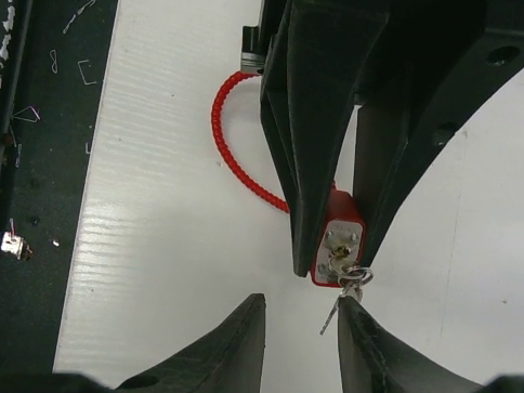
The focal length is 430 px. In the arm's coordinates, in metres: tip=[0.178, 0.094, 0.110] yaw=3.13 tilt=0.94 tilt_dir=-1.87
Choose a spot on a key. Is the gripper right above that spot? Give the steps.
Key: at (348, 272)
Spot straight below the gripper: (238, 288)
Gap right in the picture ≈ 0.025 m
Gap up in the picture ≈ 0.011 m
Picture right, in the arm's axes = (cos(yaw), sin(yaw)) = (cos(3.13), sin(3.13)) = (-1.000, 0.012)
Picture up, in the arm's axes = (-sin(yaw), cos(yaw)) = (-0.012, -1.000)
Move = gap right × picture right + gap up × picture up = 0.025 × (-1.000, 0.012) + 0.011 × (-0.012, -1.000) = (-0.025, -0.011) m
Goal = tip + move = (0.178, 0.094) + (-0.025, -0.011) = (0.153, 0.083) m
Length of the move = √((-0.025)² + (-0.011)²) = 0.027 m
Lined up (within 0.02 m)? 0.027 ≥ 0.02, so no
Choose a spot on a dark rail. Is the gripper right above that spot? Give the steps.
Dark rail: at (0, 147)
Spot straight below the gripper: (238, 288)
Gap right in the picture ≈ -0.123 m
Gap up in the picture ≈ 0.076 m
Picture right, in the arm's axes = (cos(yaw), sin(yaw)) = (cos(3.13), sin(3.13)) = (-1.000, 0.012)
Picture up, in the arm's axes = (-sin(yaw), cos(yaw)) = (-0.012, -1.000)
Move = gap right × picture right + gap up × picture up = -0.123 × (-1.000, 0.012) + 0.076 × (-0.012, -1.000) = (0.122, -0.077) m
Goal = tip + move = (0.178, 0.094) + (0.122, -0.077) = (0.300, 0.017) m
Length of the move = √(0.122² + (-0.077)²) = 0.144 m
Lined up (within 0.02 m)? 0.144 ≥ 0.02, so no
